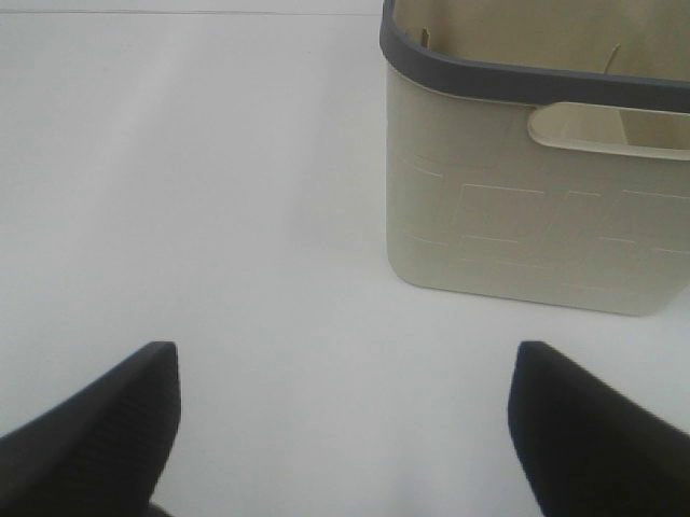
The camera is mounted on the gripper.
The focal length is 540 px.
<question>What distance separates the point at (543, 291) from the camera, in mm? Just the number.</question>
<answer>395</answer>
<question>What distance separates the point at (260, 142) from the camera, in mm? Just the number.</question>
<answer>532</answer>
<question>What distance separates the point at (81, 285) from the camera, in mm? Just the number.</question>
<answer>422</answer>
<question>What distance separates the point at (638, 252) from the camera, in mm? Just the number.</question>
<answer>338</answer>
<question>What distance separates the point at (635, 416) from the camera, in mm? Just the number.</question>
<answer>86</answer>
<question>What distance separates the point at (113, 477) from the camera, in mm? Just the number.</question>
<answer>89</answer>
